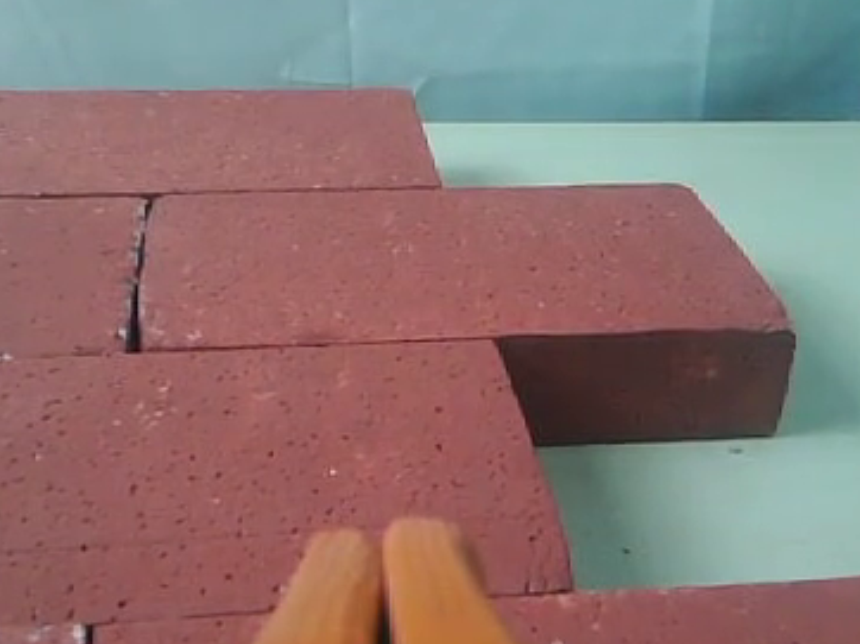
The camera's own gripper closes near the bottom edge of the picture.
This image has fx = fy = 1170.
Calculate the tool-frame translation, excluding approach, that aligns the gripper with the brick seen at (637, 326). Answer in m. right 0.090 and down 0.080
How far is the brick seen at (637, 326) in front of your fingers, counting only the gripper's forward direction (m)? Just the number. 0.283
